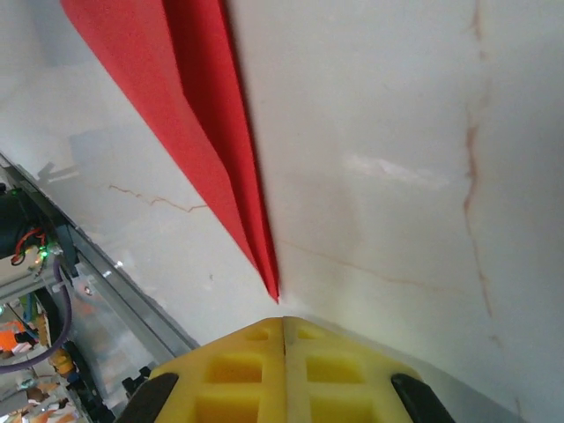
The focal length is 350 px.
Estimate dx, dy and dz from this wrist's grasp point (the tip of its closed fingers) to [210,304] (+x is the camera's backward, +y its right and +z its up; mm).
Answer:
(-47, -30, -4)

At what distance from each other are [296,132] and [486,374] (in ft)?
0.193

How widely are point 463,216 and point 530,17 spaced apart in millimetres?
28

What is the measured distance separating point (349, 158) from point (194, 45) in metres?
0.047

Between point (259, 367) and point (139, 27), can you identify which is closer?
point (259, 367)

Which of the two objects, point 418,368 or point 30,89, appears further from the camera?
point 30,89

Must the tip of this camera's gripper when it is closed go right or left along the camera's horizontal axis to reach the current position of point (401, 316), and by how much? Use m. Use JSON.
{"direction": "right", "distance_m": 0.024}

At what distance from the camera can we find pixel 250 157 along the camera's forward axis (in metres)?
0.083

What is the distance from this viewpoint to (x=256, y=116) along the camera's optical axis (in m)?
0.080

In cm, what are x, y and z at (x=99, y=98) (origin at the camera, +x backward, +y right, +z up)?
(-14.5, -7.6, 4.8)

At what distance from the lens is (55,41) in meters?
0.157

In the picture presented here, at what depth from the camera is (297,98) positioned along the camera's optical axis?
7.0cm

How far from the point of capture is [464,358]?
6.4cm

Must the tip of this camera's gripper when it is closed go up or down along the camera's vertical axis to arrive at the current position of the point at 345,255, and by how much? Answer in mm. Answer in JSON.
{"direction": "up", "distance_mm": 24}

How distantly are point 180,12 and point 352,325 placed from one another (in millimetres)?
84

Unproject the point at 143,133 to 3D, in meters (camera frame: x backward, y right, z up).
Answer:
(-0.127, -0.050, 0.029)

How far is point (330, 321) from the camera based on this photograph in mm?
89

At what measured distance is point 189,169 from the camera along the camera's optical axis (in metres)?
0.106

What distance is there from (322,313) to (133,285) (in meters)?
0.165

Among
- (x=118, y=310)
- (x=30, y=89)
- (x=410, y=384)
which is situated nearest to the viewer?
(x=410, y=384)

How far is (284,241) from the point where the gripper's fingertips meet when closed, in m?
0.026

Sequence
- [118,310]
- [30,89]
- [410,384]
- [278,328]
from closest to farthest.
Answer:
[410,384], [278,328], [30,89], [118,310]

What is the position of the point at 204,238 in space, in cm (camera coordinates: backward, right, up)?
(-12.2, -2.7, -0.9)

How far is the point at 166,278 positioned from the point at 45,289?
2.239 feet

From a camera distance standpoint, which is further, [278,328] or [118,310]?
[118,310]

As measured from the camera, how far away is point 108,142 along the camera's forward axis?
155mm

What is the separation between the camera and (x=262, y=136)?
0.267ft
